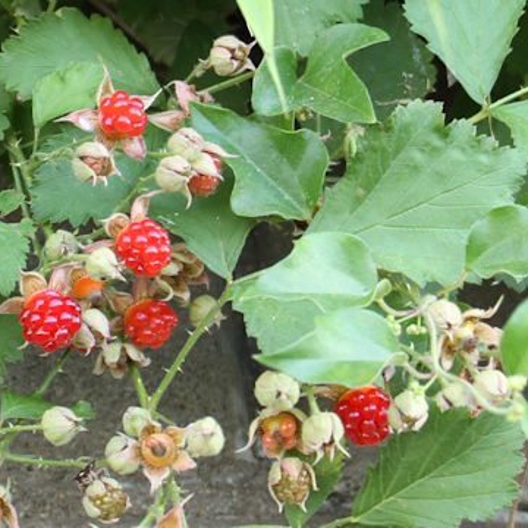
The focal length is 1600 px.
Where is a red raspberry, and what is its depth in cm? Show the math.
Pixel: (50, 320)
Edges: (44, 351), (56, 291)
Apparent span = √((56 - 44)² + (351 - 291)²) = 61 px
Real span ≈ 1.4 cm
Depth = focal length · real span / apparent span = 1600 · 1.4 / 61 = 36.7 cm
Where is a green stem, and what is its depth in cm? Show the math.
Pixel: (185, 352)
Edges: (150, 411), (228, 288)
Apparent span = √((228 - 150)² + (411 - 288)²) = 146 px
Real span ≈ 3.4 cm
Depth = focal length · real span / apparent span = 1600 · 3.4 / 146 = 37.3 cm
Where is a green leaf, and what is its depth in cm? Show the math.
Pixel: (420, 191)
Edges: (311, 232), (511, 148)
Apparent span = √((511 - 311)² + (232 - 148)²) = 217 px
Real span ≈ 5.1 cm
Depth = focal length · real span / apparent span = 1600 · 5.1 / 217 = 37.6 cm
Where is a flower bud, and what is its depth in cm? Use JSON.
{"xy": [60, 426], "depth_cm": 36.4}
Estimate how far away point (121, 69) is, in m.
0.41
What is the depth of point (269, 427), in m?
0.36
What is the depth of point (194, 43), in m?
0.46
